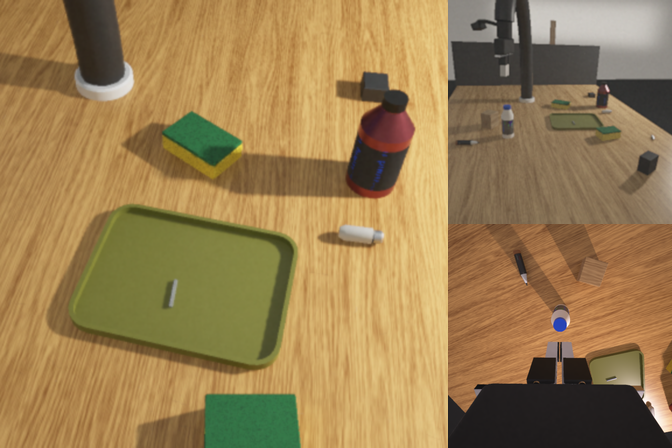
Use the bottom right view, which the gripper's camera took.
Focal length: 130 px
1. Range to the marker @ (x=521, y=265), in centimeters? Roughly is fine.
34 centimeters.
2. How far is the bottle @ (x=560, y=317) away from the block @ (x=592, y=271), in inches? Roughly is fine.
5 inches.
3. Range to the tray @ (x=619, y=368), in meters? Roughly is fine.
0.48 meters.
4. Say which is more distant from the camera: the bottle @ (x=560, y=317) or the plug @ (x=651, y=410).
The plug.
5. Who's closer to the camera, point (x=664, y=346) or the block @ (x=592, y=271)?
The block @ (x=592, y=271).
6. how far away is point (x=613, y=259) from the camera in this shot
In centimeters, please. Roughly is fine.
35 centimeters.
